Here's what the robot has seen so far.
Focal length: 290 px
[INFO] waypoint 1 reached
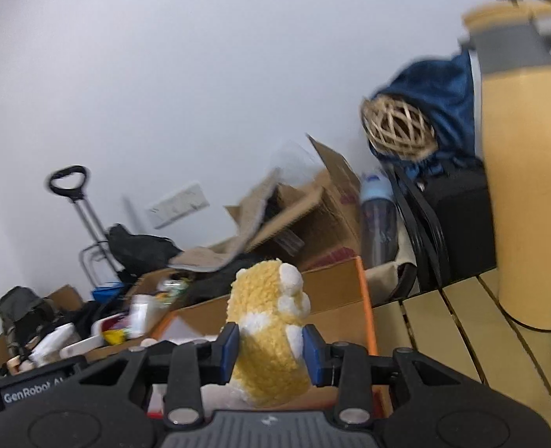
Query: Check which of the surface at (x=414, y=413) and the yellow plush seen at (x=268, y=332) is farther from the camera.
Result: yellow plush seen at (x=268, y=332)
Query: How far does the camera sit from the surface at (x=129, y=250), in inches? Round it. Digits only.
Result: 33
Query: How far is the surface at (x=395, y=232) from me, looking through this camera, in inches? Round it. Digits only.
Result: 19
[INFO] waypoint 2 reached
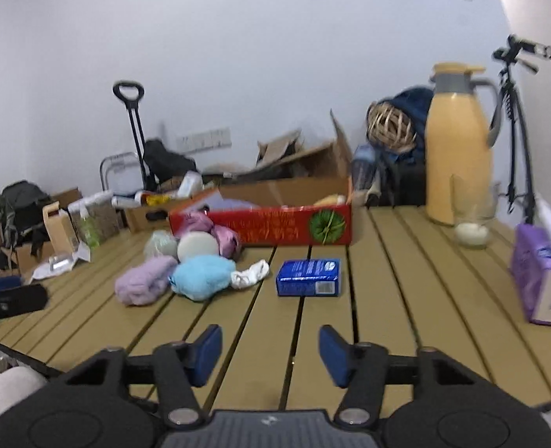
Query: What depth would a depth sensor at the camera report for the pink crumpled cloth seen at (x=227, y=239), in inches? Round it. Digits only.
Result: 17
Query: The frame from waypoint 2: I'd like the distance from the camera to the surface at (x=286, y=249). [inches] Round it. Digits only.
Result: 19
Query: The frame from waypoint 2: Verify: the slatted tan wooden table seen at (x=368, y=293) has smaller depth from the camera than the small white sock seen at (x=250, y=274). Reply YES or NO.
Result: YES
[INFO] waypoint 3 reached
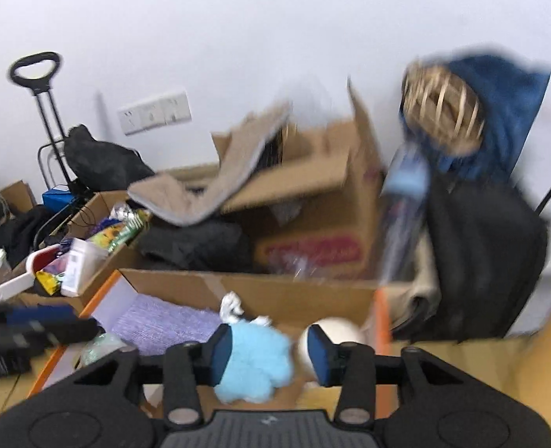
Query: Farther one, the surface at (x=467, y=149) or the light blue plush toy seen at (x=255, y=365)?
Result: surface at (x=467, y=149)
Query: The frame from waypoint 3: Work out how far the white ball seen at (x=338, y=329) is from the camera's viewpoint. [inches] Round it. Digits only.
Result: 11
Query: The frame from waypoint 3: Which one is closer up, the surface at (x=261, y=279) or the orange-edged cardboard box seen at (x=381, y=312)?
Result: orange-edged cardboard box seen at (x=381, y=312)
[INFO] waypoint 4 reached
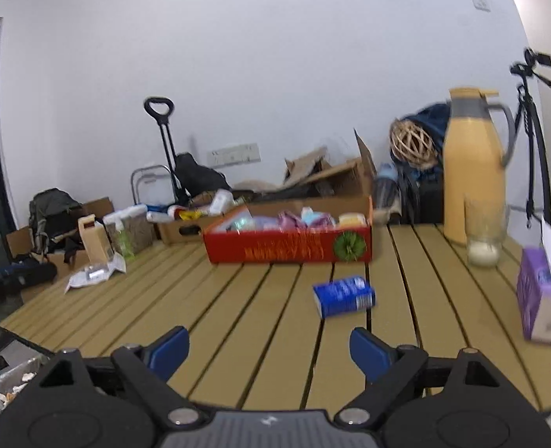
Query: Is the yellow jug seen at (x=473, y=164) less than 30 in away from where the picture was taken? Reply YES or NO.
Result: YES
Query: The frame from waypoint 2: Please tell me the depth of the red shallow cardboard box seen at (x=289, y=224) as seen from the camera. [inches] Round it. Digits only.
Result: 18
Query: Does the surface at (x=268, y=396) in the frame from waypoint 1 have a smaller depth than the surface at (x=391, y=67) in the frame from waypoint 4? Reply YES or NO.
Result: YES
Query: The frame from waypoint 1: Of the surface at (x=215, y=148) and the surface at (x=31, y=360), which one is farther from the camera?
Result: surface at (x=215, y=148)
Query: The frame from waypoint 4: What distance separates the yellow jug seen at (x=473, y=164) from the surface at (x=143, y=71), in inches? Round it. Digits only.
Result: 61
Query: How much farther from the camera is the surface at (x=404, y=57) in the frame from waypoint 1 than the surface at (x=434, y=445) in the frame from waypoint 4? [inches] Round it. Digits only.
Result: 27
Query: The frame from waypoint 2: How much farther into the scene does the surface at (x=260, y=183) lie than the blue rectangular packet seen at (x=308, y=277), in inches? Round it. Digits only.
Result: 15
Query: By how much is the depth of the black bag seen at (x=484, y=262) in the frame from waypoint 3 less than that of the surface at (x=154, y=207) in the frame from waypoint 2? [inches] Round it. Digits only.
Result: 18
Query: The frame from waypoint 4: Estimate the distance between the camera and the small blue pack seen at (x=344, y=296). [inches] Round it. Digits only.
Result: 14
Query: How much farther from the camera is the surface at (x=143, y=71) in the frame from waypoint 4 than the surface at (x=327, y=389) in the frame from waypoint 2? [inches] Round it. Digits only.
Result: 43
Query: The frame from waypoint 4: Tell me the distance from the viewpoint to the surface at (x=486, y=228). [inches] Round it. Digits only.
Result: 15
